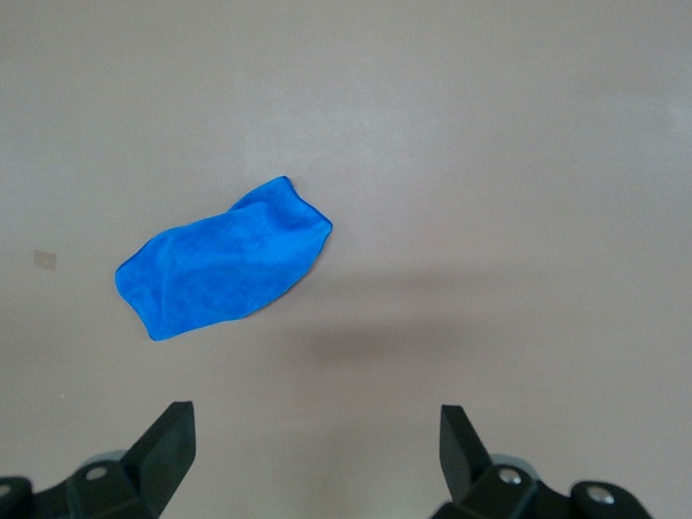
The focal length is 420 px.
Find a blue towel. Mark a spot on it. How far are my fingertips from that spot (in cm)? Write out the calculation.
Where the fingertips would meet: at (321, 413), depth ~ 16.4 cm
Blue towel: at (210, 270), depth ~ 55.1 cm
Forward = object depth - fingertip depth = 55.1 - 16.4 = 38.7 cm
Right of the fingertips ~ -17.2 cm
Down from the fingertips ~ -4.7 cm
Total distance = sqrt(forward**2 + right**2 + down**2) = sqrt(38.7**2 + (-17.2)**2 + (-4.7)**2) = 42.6 cm
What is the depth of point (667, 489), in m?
0.60
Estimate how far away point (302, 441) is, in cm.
59.4
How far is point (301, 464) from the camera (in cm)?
59.9
